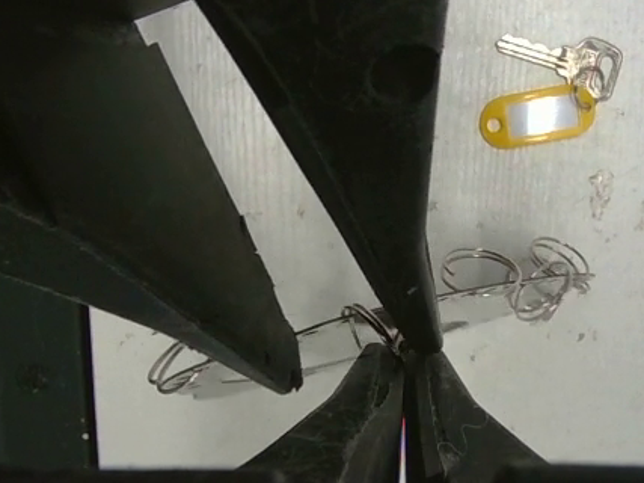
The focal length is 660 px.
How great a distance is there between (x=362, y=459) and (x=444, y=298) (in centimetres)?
21.6

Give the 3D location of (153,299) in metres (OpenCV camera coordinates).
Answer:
(-0.025, 0.009, 0.102)

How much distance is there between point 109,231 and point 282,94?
0.034 meters

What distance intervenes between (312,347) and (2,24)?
231mm

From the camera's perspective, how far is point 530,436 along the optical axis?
293 mm

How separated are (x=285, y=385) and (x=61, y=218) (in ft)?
0.224

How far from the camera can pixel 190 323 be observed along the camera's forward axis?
0.358 ft

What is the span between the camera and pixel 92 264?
92 mm

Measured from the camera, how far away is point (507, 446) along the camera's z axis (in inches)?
3.19

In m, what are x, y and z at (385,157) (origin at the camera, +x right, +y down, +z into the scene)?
(0.008, -0.010, 0.081)

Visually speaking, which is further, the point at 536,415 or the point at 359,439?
the point at 536,415

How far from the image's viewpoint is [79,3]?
0.103 m

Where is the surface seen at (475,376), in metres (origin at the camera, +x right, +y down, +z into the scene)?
(0.071, 0.062, 0.292)

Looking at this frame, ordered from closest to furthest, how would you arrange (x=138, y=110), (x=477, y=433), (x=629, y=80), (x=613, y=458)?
(x=477, y=433)
(x=138, y=110)
(x=629, y=80)
(x=613, y=458)

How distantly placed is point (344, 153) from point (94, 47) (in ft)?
0.155

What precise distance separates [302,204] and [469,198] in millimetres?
73

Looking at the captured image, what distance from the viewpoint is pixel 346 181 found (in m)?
0.085

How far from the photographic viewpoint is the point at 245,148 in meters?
0.292

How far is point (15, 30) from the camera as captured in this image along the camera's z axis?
0.286 ft

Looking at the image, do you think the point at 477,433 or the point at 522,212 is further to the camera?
the point at 522,212

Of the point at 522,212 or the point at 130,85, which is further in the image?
the point at 522,212

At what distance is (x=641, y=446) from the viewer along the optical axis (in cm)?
28.7

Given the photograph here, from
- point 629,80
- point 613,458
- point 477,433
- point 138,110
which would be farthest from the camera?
point 613,458
